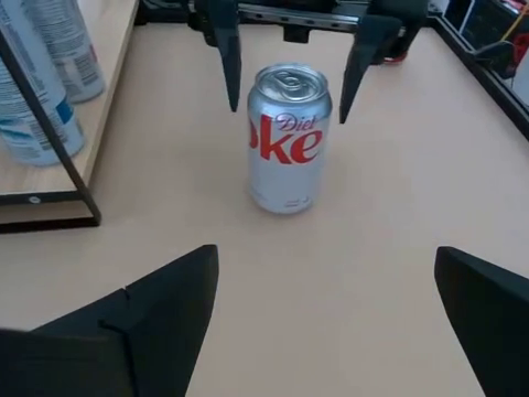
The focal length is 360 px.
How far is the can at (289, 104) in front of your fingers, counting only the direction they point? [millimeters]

156 mm

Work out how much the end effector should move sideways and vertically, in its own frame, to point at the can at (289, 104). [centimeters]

left 1.4 cm, then up 3.3 cm

